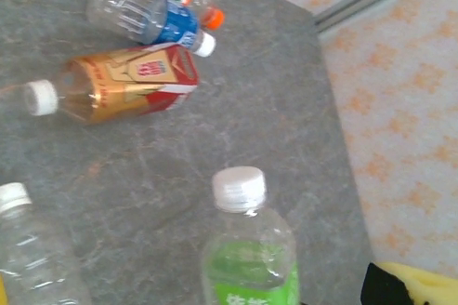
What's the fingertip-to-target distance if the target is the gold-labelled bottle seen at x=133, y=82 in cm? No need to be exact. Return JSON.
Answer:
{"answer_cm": 28}
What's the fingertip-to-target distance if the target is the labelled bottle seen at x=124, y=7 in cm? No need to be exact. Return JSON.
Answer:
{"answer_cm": 35}
